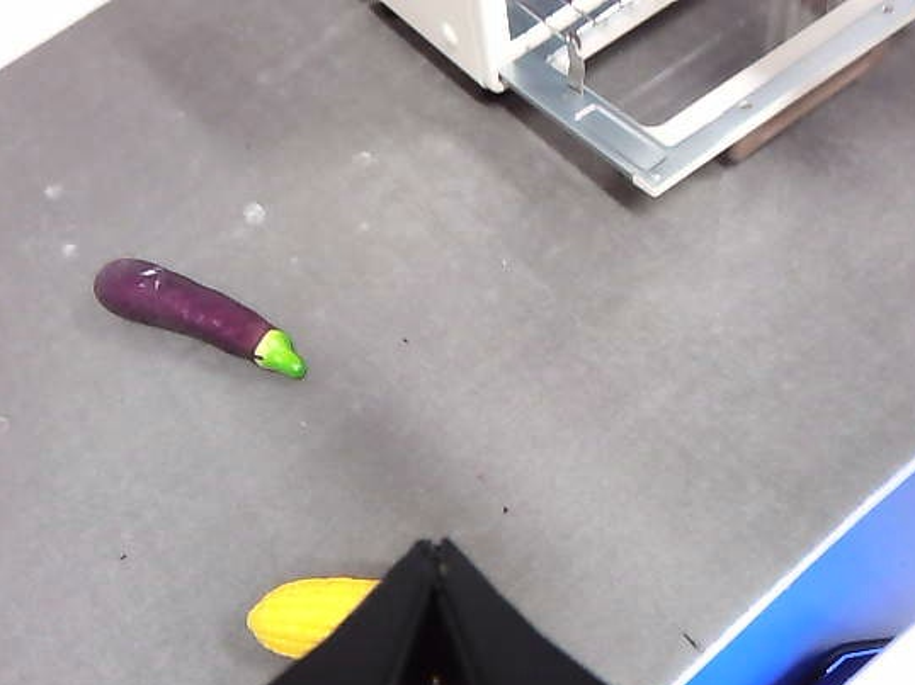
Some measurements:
<question>What is the fingertip distance to the eggplant at (189,313)? Reply in plain English.</question>
<answer>Distance is 421 millimetres.</answer>
